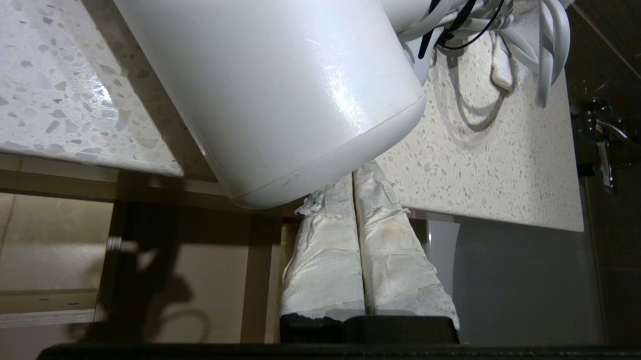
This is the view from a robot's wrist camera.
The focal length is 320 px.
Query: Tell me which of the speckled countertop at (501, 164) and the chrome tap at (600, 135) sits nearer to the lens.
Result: The speckled countertop, it seems.
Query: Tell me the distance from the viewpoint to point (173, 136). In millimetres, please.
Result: Depth: 113 millimetres.
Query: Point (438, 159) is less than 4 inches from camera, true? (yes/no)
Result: No.
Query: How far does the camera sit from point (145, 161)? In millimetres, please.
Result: 108 millimetres.
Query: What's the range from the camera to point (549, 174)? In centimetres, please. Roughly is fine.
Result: About 28 centimetres from the camera.
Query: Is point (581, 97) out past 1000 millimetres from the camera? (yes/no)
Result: No.
